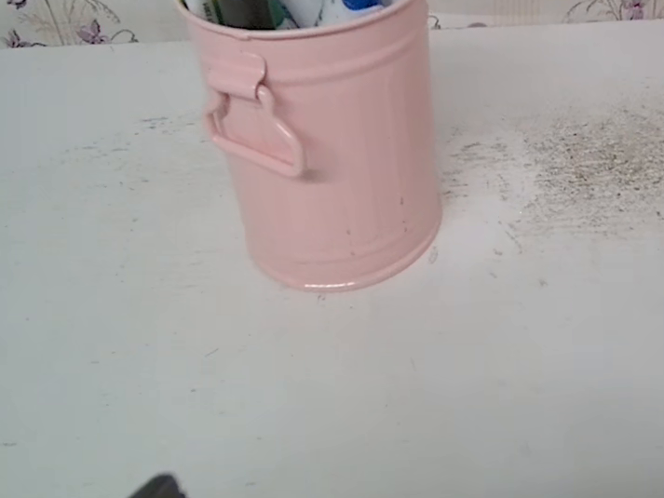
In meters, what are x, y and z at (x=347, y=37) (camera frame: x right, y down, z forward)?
(0.006, -0.068, 0.214)

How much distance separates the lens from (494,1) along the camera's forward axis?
0.459 m

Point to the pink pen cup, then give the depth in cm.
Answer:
[337,142], 23.8 cm

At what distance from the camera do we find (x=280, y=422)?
0.803 feet

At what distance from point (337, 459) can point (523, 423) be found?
66 millimetres

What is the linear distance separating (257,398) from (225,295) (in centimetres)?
5.4

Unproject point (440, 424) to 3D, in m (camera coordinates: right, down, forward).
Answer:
(0.041, 0.058, 0.232)

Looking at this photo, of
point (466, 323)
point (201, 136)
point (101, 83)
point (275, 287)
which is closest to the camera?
point (466, 323)

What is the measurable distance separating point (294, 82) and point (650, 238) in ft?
0.592

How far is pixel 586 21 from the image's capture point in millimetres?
461

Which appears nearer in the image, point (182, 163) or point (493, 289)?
point (493, 289)

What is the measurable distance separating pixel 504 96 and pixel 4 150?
28.6cm

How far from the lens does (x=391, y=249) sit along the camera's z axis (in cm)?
27.3

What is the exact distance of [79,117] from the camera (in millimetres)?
413

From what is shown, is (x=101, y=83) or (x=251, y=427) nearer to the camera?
(x=251, y=427)

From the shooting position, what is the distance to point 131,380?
0.882 feet

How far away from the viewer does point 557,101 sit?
0.365 meters

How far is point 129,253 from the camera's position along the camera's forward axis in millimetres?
321
